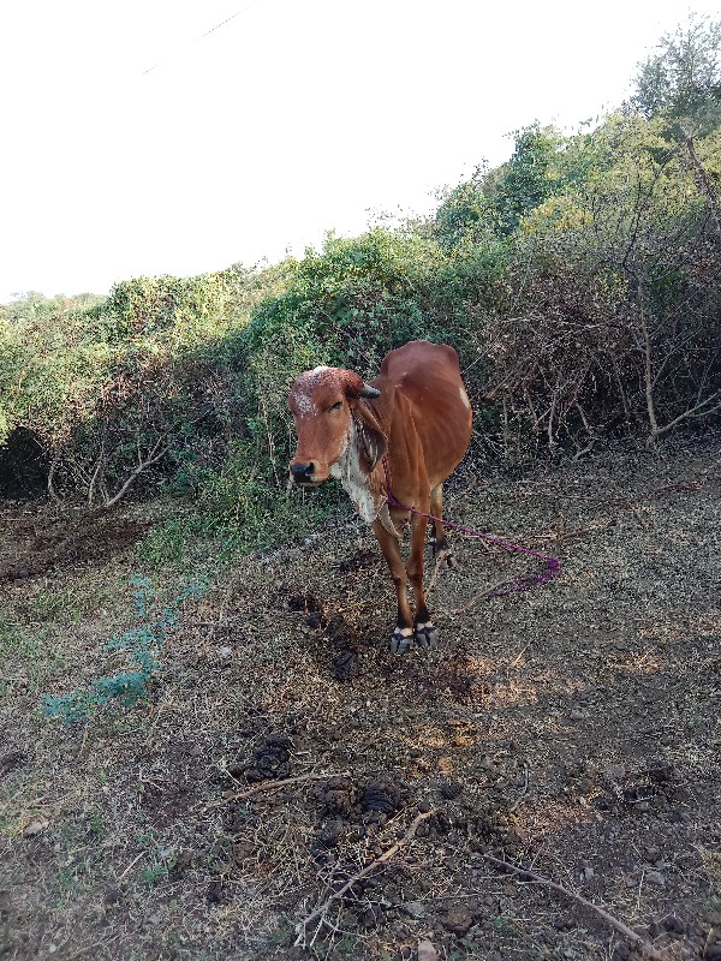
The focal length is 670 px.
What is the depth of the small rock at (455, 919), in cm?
240.2
